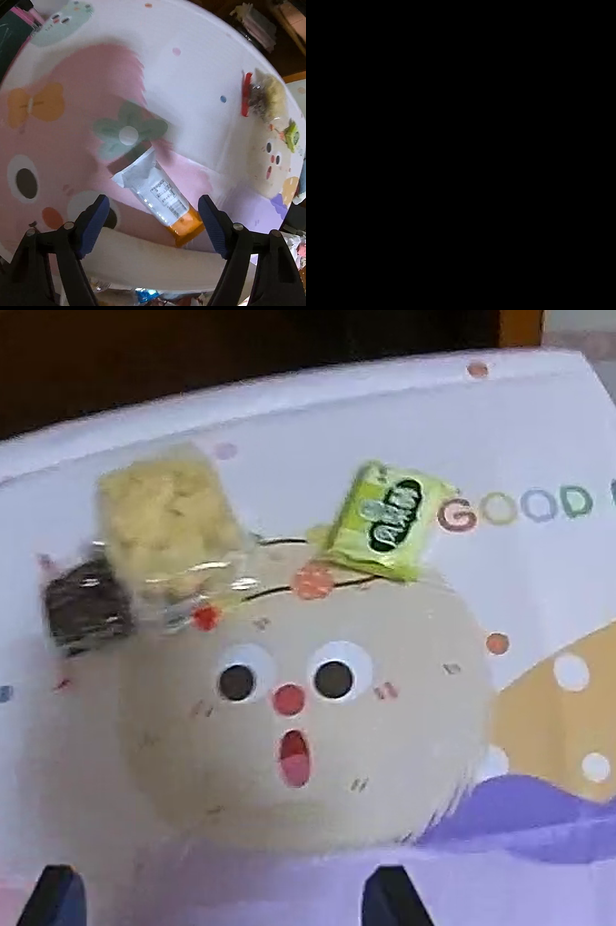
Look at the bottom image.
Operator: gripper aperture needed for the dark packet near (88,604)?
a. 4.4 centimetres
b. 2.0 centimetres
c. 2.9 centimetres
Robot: a.
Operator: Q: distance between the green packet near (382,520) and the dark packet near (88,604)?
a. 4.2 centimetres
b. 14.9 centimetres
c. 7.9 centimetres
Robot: b.
